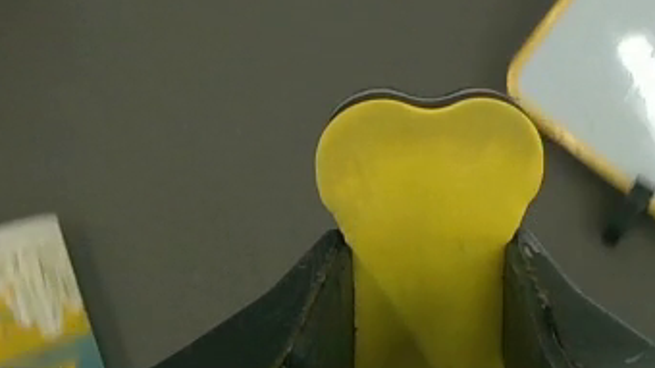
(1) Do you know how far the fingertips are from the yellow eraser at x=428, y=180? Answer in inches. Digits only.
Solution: 0.9
